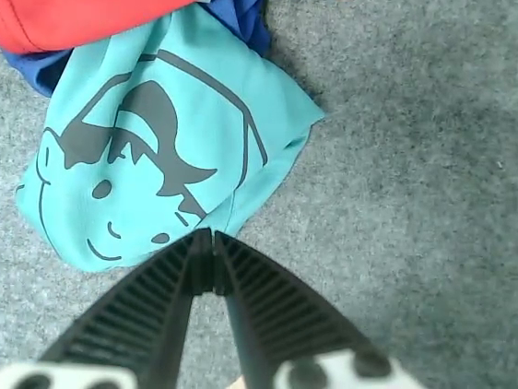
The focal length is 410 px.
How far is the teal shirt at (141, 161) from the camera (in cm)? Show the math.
Real size ≈ 14.3 cm
Edges: (65, 260), (237, 39)
Size in the image = sqrt((237 - 65)^2 + (260 - 39)^2) = 280 px
Depth = focal length * real size / size in the image = 410 * 14.3 / 280 = 20.9 cm
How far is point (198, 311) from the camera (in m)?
0.26
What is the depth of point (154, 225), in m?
0.21
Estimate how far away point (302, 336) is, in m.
0.09
